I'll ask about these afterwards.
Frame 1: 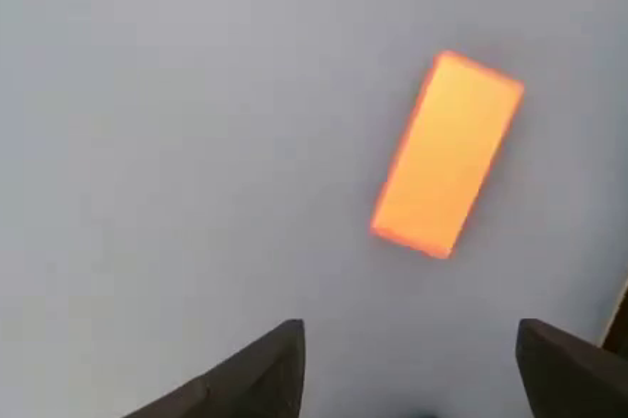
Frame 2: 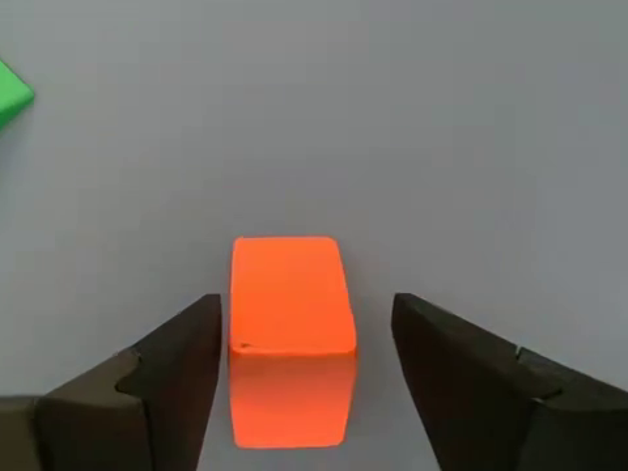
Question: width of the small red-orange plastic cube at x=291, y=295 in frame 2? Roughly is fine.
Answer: 3 centimeters

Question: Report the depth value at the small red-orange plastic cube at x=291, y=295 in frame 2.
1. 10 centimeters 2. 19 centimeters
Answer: 1

